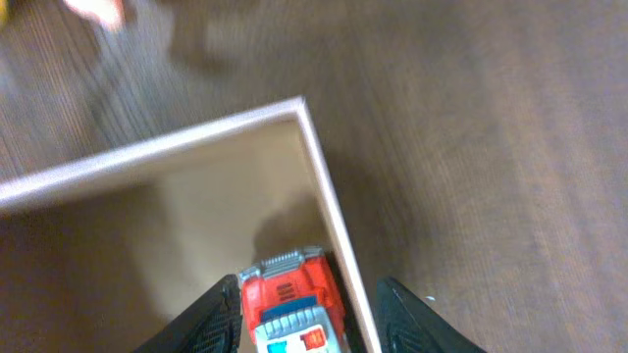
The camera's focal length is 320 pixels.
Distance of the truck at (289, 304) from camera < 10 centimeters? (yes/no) No.
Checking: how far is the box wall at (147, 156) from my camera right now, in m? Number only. 0.128
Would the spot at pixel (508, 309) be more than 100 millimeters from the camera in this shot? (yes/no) Yes.
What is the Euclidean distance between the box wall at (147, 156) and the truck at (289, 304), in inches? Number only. 4.2
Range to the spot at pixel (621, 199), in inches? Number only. 9.7
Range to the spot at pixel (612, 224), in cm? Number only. 24.5
